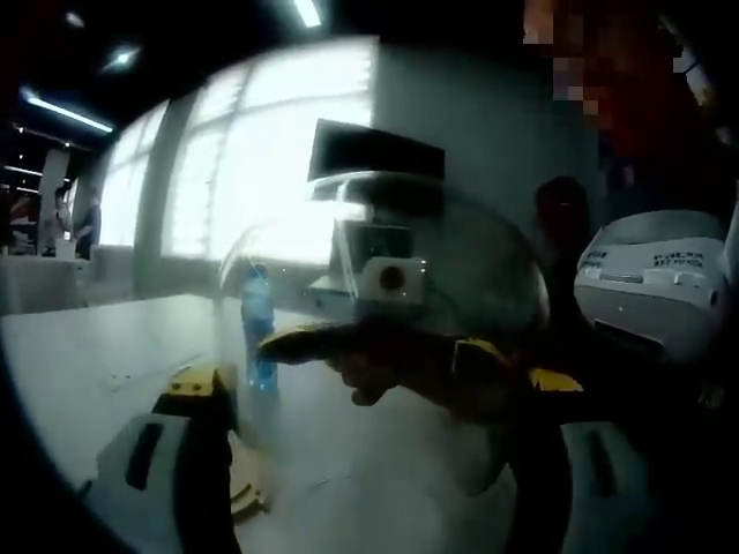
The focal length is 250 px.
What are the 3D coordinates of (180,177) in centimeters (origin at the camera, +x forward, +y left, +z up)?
(147.9, 168.2, 80.0)

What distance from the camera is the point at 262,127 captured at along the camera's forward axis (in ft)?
4.55

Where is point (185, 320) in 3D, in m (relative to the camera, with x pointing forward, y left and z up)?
(0.634, 0.654, -0.171)

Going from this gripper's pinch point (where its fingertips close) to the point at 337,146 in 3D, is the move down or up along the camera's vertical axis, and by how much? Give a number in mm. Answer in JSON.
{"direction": "up", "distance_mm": 550}

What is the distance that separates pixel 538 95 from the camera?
1035 mm

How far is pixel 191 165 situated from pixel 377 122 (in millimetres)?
1566

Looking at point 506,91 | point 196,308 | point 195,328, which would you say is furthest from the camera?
point 506,91

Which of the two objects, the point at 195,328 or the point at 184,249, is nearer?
the point at 195,328

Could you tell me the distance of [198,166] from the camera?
4.772ft

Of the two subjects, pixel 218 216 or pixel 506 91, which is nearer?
pixel 506 91

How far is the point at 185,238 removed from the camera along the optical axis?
1474 millimetres

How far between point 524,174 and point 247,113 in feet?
6.43

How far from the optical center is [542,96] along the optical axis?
103.0 centimetres

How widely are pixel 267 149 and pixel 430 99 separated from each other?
1099mm

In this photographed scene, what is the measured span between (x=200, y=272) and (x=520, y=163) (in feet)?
7.30

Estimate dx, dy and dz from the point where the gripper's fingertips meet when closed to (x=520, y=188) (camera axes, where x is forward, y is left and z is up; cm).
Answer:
(98.8, -78.5, 49.5)

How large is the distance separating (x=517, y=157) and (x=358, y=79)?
115.3 cm

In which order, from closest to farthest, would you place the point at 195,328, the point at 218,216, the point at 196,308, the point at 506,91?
the point at 195,328
the point at 196,308
the point at 506,91
the point at 218,216

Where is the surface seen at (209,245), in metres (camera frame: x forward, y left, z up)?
(1.447, 1.194, 0.179)

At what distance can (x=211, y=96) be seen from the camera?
145.2 centimetres

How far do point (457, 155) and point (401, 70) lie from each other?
76.9 centimetres

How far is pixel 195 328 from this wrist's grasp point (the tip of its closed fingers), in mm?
742

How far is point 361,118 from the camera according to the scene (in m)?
1.29

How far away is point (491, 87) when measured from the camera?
3.617 feet

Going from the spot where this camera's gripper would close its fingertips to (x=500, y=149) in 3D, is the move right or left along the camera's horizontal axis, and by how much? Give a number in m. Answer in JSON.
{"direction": "right", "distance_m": 0.698}

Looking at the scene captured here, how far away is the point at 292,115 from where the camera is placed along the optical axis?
1361 millimetres
